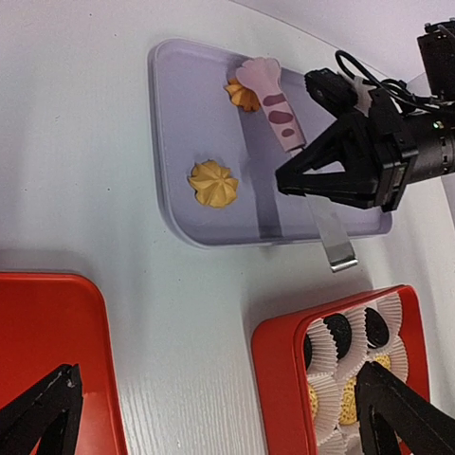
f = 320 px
1. To drag the paper cup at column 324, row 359 toward the centre of the photo, which way should it be pulled, left or right?
left
2. Suppose a fan blew on the paper cup from the side that faces away from the centre of the picture. Which way would it get pushed, right or left?
left
